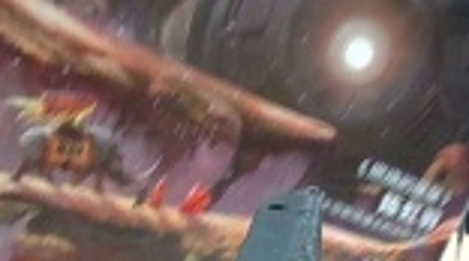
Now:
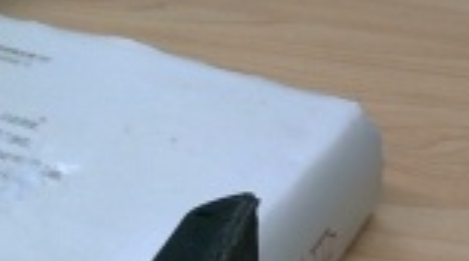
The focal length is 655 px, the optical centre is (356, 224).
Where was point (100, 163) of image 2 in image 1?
out of view
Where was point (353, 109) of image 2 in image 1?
out of view
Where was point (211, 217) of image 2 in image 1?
on the gripper
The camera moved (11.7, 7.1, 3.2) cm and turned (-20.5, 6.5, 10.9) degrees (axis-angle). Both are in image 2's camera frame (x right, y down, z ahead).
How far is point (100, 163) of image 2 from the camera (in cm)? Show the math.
Match in image 1: out of view, so can't triangulate
Depth ≈ 16.0 cm
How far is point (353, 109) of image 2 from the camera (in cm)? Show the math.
Match in image 1: out of view, so can't triangulate
Depth ≈ 17.8 cm
